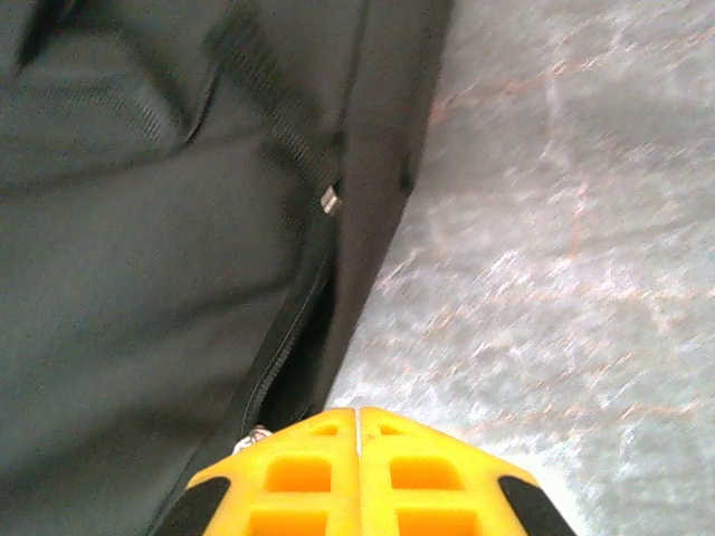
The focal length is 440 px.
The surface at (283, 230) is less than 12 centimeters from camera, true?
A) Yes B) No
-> B
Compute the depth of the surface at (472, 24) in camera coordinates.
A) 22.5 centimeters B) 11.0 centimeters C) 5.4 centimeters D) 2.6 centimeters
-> A
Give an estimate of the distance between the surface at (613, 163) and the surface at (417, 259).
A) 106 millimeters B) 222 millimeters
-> A
